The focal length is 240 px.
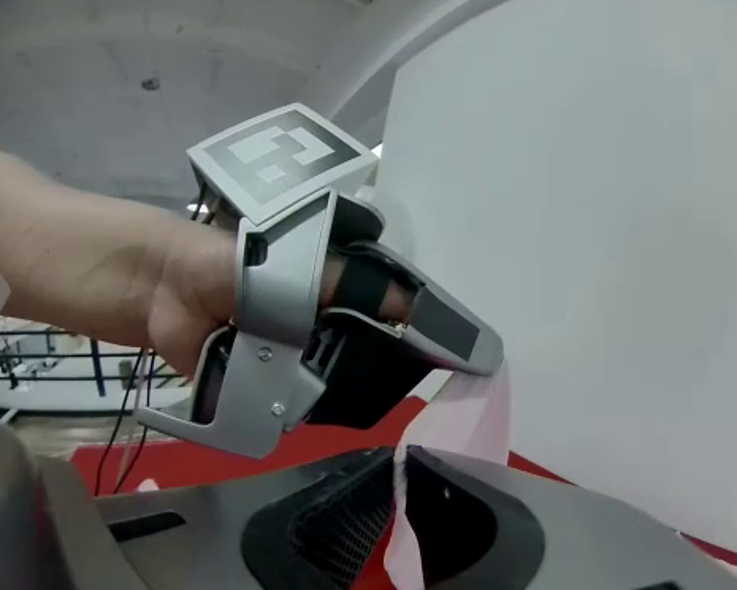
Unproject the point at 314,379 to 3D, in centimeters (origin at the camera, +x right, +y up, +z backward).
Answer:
(-2.6, -3.9, -10.7)

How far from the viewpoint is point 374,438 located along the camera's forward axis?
43.0cm

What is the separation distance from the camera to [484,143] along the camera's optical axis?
535 millimetres

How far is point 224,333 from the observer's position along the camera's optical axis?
0.107m

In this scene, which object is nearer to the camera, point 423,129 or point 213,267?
point 213,267

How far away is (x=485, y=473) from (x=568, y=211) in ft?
1.636

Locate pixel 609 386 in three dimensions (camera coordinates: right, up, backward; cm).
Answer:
(38.7, -13.4, -25.6)

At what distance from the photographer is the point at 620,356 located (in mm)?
251

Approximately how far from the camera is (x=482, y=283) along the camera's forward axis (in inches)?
19.94

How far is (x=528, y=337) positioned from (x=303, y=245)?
45.8 centimetres

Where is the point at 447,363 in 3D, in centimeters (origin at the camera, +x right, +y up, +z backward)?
(4.1, -3.6, -11.7)

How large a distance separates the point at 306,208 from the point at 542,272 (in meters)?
0.458

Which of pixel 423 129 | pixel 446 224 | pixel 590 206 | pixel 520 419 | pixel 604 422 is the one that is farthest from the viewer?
pixel 423 129

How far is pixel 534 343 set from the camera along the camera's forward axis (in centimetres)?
38.4

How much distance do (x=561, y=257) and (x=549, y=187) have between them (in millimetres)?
150

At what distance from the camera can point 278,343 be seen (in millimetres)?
100

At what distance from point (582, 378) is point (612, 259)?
0.210m

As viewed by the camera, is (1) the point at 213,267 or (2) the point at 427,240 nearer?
(1) the point at 213,267

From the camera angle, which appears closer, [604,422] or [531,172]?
[604,422]

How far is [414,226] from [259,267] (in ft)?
2.283

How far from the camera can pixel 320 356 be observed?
0.405 ft

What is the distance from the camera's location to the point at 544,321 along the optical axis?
37.5 cm

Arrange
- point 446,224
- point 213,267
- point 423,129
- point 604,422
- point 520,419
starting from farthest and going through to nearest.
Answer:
point 423,129 → point 446,224 → point 520,419 → point 604,422 → point 213,267
